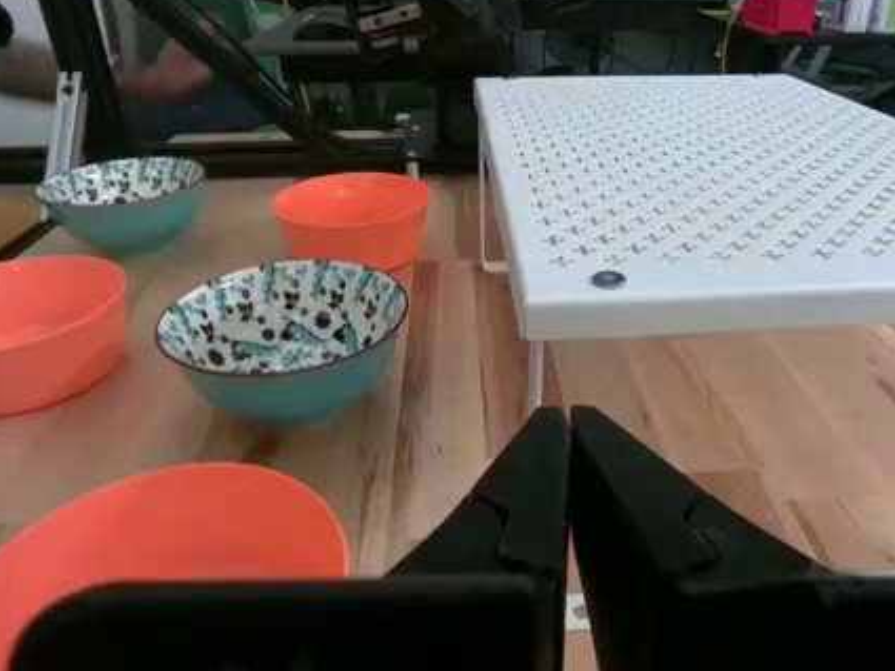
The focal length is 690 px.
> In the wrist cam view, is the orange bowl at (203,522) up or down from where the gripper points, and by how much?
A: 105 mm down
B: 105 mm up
A
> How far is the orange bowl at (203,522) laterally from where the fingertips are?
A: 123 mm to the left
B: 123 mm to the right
A
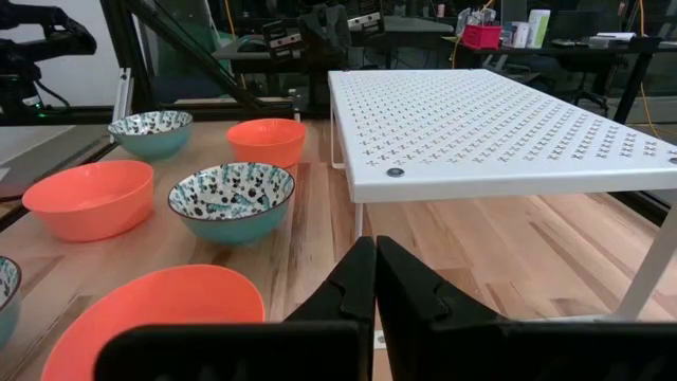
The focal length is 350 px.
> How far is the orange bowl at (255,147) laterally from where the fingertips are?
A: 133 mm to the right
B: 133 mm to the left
B
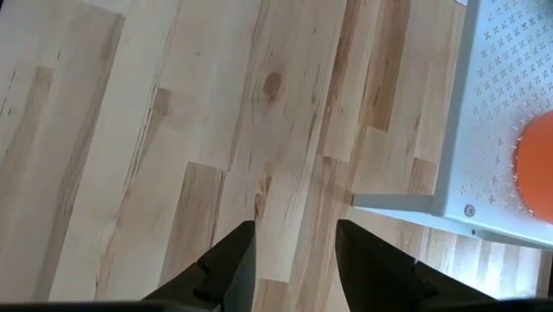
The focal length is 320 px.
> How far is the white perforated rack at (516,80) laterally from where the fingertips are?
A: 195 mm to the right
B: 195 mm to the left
A
